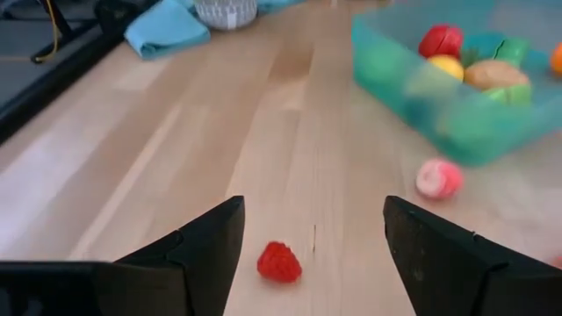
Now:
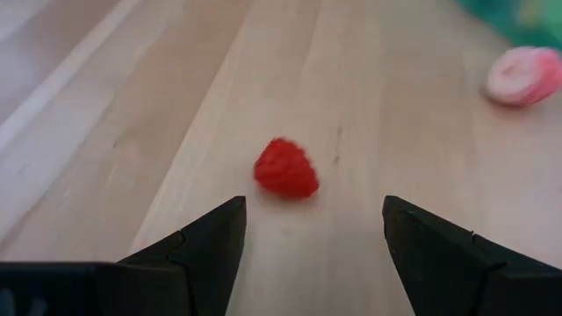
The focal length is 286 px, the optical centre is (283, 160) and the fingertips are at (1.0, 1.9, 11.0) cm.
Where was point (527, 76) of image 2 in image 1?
[437, 180]
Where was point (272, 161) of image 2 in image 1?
[268, 259]
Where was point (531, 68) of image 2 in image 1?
[438, 175]
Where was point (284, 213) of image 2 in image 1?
[279, 295]
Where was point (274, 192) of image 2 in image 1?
[271, 280]
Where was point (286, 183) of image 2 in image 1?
[279, 273]
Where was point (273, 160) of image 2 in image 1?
[269, 258]
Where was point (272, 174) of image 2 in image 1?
[269, 268]
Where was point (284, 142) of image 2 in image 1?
[276, 245]
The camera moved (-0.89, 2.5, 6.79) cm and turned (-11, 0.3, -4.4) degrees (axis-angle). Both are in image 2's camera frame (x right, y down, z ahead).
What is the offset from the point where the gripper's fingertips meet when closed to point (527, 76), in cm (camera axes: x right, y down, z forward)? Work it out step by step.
Same point in image 1: (437, 180)
Lens distortion: small
Without the rotation = (437, 180) rotated by (11, -0.3, 4.4) degrees = (435, 137)
Parallax in x = 435 - 527 = -92 px
Pixels from centre = 435 - 283 = 152 px
Depth = (focal length · move right - pixels from centre · move ahead) / parallax = (286 · (-0.89) - 152 · 6.79) / (-92) = (-254.54 - 1032.08) / (-92) = -1286.62 / (-92) = 14.0 cm
Right of the camera ≈ 12.1 cm
Down from the camera ≈ -4.2 cm
From the fingertips = (right, down, depth) - fingertips = (12.1, -4.2, 14.0) - (1.0, 1.9, 11.0) = (11.1, -6.1, 3.0) cm
Between the fingers? no
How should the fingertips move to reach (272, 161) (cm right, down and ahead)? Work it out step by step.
Same point in image 1: (268, 259)
Lens distortion: small
Without the rotation = (268, 259) rotated by (11, -0.3, 4.4) degrees = (262, 199)
Parallax in y = 199 - 161 = 38 px
Pixels from centre = 199 - 160 = 39 px
Depth = (focal length · move down - pixels from centre · move ahead) / parallax = (286 · 2.5 - 39 · 6.79) / 38 = (715 - 264.81) / 38 = 450.19 / 38 = 11.8 cm
Right of the camera = (x - centre x) · depth / focal length = (272 - 283) · 11.8 / 286 = -0.5 cm
Down from the camera = (y - centre y) · depth / focal length = (161 - 160) · 11.8 / 286 = 0.0 cm
From the fingertips = (right, down, depth) - fingertips = (-0.5, 0.0, 11.8) - (1.0, 1.9, 11.0) = (-1.5, -1.9, 0.8) cm
Between the fingers? maybe
